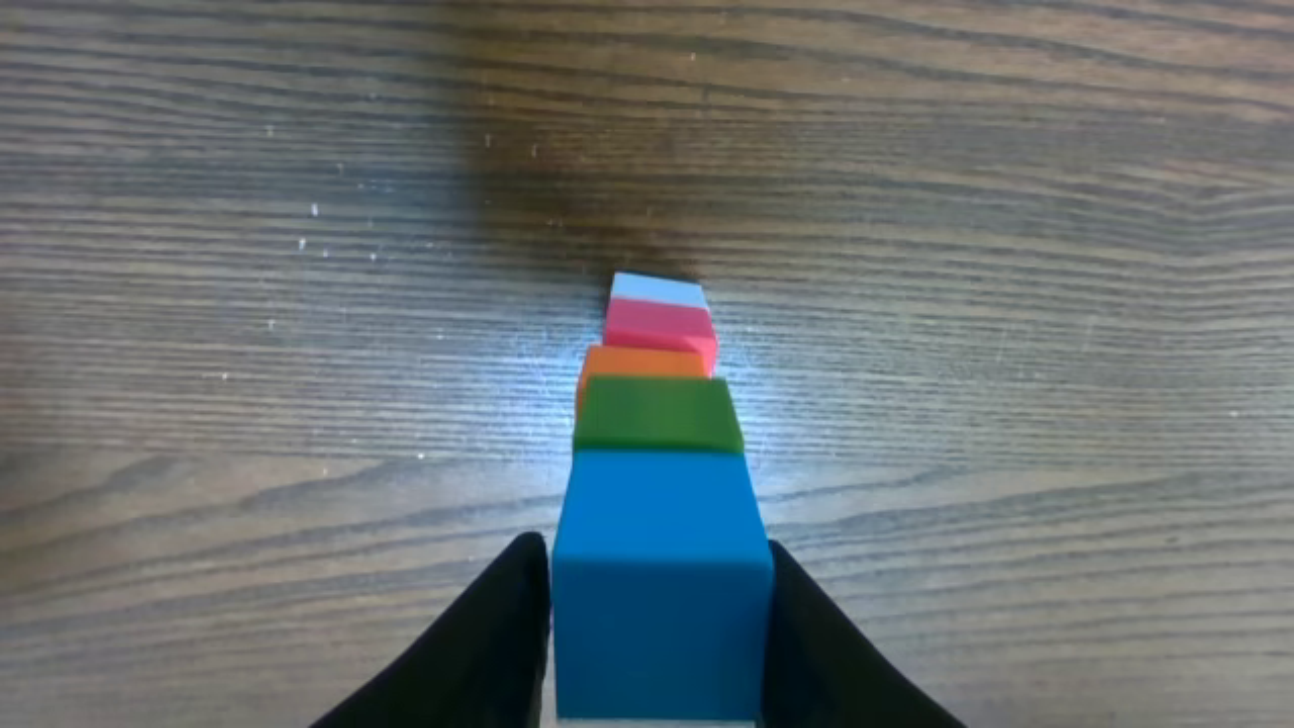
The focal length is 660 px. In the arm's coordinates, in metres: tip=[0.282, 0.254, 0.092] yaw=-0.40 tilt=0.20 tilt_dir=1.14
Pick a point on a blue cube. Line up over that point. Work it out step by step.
Blue cube: at (662, 559)
Where the gripper would land: (646, 574)
Error right in the picture ≈ 0.001 m
Error up in the picture ≈ 0.015 m
Picture right, in the arm's axes = (cos(yaw), sin(yaw)) = (cos(-0.40), sin(-0.40)) = (0.921, -0.389)
Picture up, in the arm's axes = (-sin(yaw), cos(yaw)) = (0.389, 0.921)
Move = error right × picture right + error up × picture up = 0.001 × (0.921, -0.389) + 0.015 × (0.389, 0.921) = (0.007, 0.013) m
Target = tip + move = (0.282, 0.254) + (0.007, 0.013) = (0.289, 0.267) m
Distance to move = √(0.007² + 0.013²) = 0.015 m
Lined up already (within 0.02 m)? 0.015 < 0.02, so yes
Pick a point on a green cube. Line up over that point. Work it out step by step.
Green cube: at (650, 413)
Where the gripper would land: (646, 574)
Error right in the picture ≈ -0.001 m
Error up in the picture ≈ 0.019 m
Picture right, in the arm's axes = (cos(yaw), sin(yaw)) = (cos(-0.40), sin(-0.40)) = (0.921, -0.389)
Picture up, in the arm's axes = (-sin(yaw), cos(yaw)) = (0.389, 0.921)
Move = error right × picture right + error up × picture up = -0.001 × (0.921, -0.389) + 0.019 × (0.389, 0.921) = (0.006, 0.018) m
Target = tip + move = (0.282, 0.254) + (0.006, 0.018) = (0.288, 0.272) m
Distance to move = √(0.006² + 0.018²) = 0.019 m
Lined up already (within 0.02 m)? 0.019 < 0.02, so yes
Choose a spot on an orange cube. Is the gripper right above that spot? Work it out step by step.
Orange cube: at (609, 360)
Where the gripper would land: (646, 574)
Error right in the picture ≈ -0.009 m
Error up in the picture ≈ 0.020 m
Picture right, in the arm's axes = (cos(yaw), sin(yaw)) = (cos(-0.40), sin(-0.40)) = (0.921, -0.389)
Picture up, in the arm's axes = (-sin(yaw), cos(yaw)) = (0.389, 0.921)
Move = error right × picture right + error up × picture up = -0.009 × (0.921, -0.389) + 0.020 × (0.389, 0.921) = (-0.001, 0.022) m
Target = tip + move = (0.282, 0.254) + (-0.001, 0.022) = (0.281, 0.276) m
Distance to move = √((-0.001)² + 0.022²) = 0.022 m
Lined up (within 0.02 m)? 0.022 ≥ 0.02, so no
